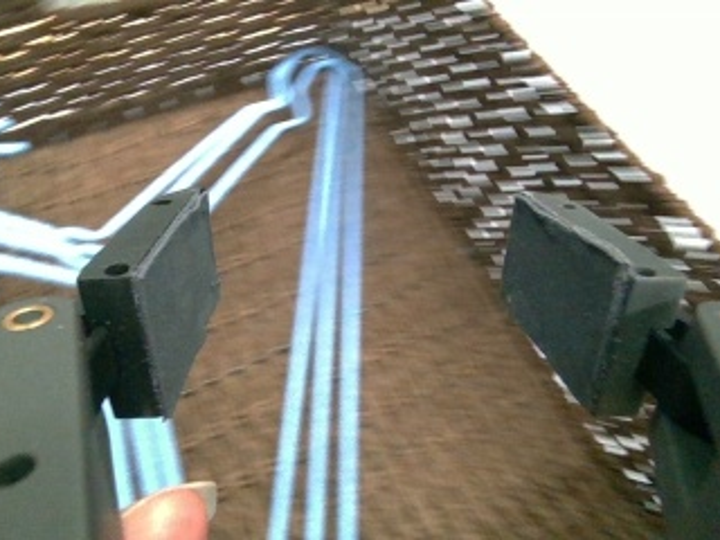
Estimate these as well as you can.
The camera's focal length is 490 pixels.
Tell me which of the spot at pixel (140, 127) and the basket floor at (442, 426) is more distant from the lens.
The spot at pixel (140, 127).
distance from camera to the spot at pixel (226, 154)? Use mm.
Somewhere near 292 mm.
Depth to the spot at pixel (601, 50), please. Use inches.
The depth is 16.9 in.
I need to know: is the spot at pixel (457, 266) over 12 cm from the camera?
Yes
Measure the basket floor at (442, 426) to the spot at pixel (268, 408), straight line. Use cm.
That's roughly 8.2 cm.
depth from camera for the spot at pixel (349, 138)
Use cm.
Close to 31.5 cm.
